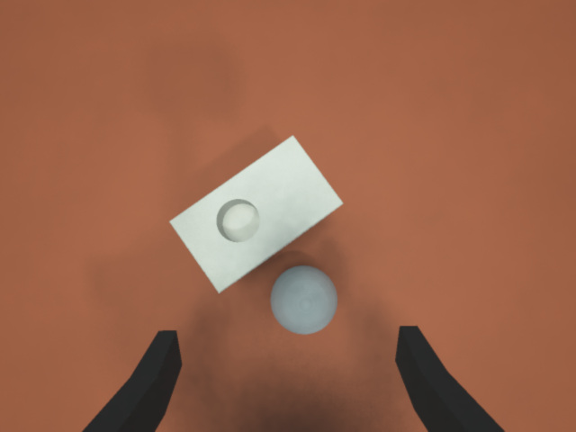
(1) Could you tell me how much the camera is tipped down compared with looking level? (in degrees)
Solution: 84
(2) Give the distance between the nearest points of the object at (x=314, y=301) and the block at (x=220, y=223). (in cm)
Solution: 1.2
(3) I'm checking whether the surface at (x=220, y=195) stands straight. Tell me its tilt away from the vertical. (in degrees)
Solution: 90
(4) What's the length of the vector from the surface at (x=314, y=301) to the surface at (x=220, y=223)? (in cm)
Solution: 6.6
